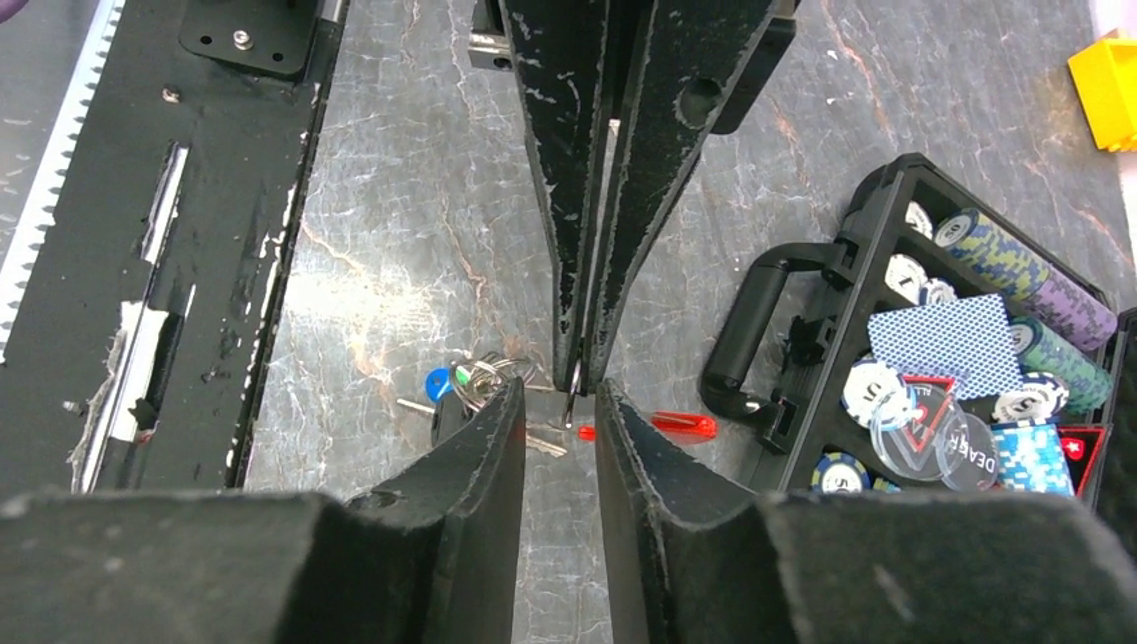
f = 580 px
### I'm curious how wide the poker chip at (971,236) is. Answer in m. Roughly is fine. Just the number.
0.03

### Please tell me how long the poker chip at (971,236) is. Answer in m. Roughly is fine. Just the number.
0.08

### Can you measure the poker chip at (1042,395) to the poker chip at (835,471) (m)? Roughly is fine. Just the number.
0.16

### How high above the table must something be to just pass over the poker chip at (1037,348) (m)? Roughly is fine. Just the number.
0.08

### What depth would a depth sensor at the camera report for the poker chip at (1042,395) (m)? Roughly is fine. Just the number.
0.37

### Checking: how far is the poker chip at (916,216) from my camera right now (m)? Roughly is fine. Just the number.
0.42

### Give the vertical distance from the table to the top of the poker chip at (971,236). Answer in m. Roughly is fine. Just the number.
0.07

